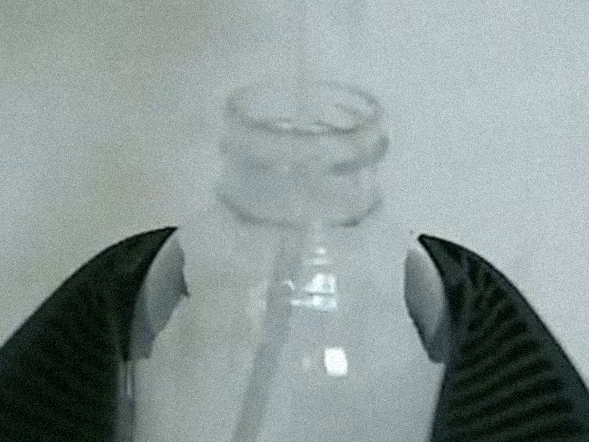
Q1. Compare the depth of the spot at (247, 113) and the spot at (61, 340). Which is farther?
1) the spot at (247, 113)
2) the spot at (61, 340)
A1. 1

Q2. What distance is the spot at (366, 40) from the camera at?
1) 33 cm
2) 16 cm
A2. 2

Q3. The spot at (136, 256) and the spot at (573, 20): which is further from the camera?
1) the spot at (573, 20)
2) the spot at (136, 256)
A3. 1

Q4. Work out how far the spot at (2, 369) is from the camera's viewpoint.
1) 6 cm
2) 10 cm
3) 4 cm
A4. 2

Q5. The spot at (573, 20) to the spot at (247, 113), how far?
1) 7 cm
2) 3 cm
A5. 1

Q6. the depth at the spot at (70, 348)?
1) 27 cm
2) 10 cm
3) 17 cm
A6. 2

